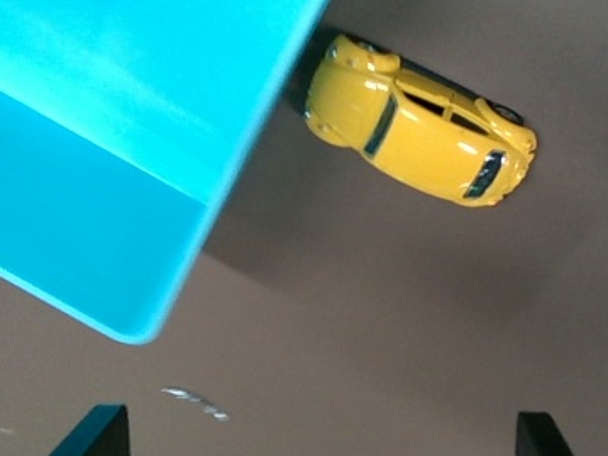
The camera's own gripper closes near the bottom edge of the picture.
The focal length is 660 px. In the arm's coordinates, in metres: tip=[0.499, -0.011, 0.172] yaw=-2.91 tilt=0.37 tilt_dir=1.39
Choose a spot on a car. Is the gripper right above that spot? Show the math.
Car: pixel (422, 124)
Going straight down, the gripper lands at: (398, 175)
Error right in the picture ≈ 0.013 m
Error up in the picture ≈ 0.038 m
Picture right, in the arm's axes = (cos(yaw), sin(yaw)) = (cos(-2.91), sin(-2.91)) = (-0.973, -0.230)
Picture up, in the arm's axes = (-sin(yaw), cos(yaw)) = (0.230, -0.973)
Move = error right * picture right + error up * picture up = 0.013 * (-0.973, -0.230) + 0.038 * (0.230, -0.973) = (-0.004, -0.040) m
New position = tip + move = (0.499, -0.011) + (-0.004, -0.040) = (0.495, -0.051) m
Distance to move = sqrt((-0.004)^2 + (-0.040)^2) = 0.040 m
Lined up (within 0.02 m)? 0.040 >= 0.02, so no
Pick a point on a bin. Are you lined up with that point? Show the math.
Bin: pixel (71, 7)
Going straight down, the gripper lands at: (398, 175)
Error right in the picture ≈ -0.157 m
Error up in the picture ≈ 0.081 m
Picture right, in the arm's axes = (cos(yaw), sin(yaw)) = (cos(-2.91), sin(-2.91)) = (-0.973, -0.230)
Picture up, in the arm's axes = (-sin(yaw), cos(yaw)) = (0.230, -0.973)
Move = error right * picture right + error up * picture up = -0.157 * (-0.973, -0.230) + 0.081 * (0.230, -0.973) = (0.171, -0.043) m
New position = tip + move = (0.499, -0.011) + (0.171, -0.043) = (0.670, -0.054) m
Distance to move = sqrt(0.171^2 + (-0.043)^2) = 0.176 m
Lined up (within 0.02 m)? 0.176 >= 0.02, so no
